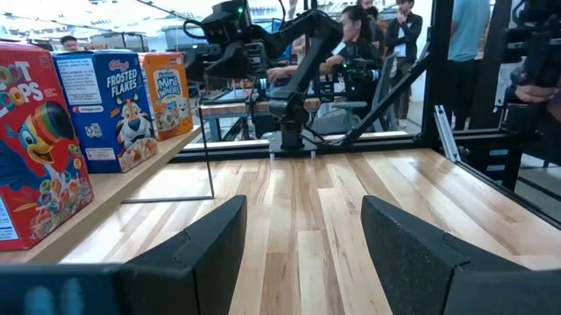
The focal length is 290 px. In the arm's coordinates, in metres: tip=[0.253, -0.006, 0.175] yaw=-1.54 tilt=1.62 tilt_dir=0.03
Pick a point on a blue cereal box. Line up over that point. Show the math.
Blue cereal box: at (100, 74)
Where the gripper would land: below the image
Gap right in the image ≈ -0.180 m
Gap up in the image ≈ 0.179 m
Image right, in the arm's axes = (cos(yaw), sin(yaw)) = (cos(-1.54), sin(-1.54)) = (0.031, -1.000)
Image up, in the arm's axes = (-sin(yaw), cos(yaw)) = (1.000, 0.031)
Move = gap right × image right + gap up × image up = -0.180 × (0.031, -1.000) + 0.179 × (1.000, 0.031) = (0.173, 0.186) m
Goal = tip + move = (0.253, -0.006) + (0.173, 0.186) = (0.426, 0.180) m
Length of the move = √(0.173² + 0.186²) = 0.254 m
Lined up already (within 0.02 m)? 0.254 ≥ 0.02, so no
